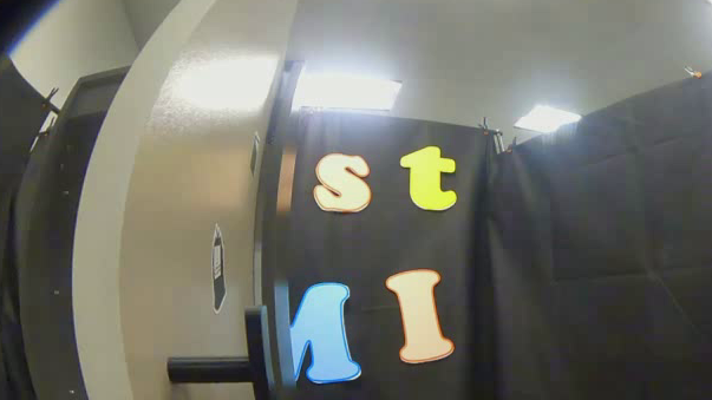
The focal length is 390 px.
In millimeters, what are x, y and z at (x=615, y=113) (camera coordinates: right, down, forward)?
(748, -357, 984)

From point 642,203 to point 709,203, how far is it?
0.195 m

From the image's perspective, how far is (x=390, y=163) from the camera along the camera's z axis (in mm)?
1493

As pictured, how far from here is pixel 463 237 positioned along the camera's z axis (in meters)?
1.326

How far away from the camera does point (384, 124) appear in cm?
159.8

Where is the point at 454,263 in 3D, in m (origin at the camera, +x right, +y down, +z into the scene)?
(0.331, 0.247, 1.265)

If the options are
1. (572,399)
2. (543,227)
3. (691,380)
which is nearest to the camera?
(691,380)

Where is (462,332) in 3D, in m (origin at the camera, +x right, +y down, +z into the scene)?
(0.325, 0.478, 1.120)

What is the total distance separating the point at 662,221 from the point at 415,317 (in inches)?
31.69

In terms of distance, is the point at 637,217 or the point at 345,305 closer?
the point at 637,217

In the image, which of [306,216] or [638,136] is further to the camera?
[306,216]

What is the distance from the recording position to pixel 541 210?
3.770 feet

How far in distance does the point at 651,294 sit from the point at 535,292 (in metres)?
0.399

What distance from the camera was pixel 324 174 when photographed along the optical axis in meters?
1.433

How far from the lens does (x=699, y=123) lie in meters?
0.693

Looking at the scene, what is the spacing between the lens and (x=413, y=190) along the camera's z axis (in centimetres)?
143.2

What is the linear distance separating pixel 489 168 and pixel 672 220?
860 millimetres

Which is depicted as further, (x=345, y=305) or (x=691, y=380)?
(x=345, y=305)

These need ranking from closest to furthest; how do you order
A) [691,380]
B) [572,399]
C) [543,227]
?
[691,380]
[572,399]
[543,227]

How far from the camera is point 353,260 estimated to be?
4.132ft

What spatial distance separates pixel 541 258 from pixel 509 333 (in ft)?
0.946

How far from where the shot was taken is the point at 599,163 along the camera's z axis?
3.245 ft

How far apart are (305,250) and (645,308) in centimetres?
102.8
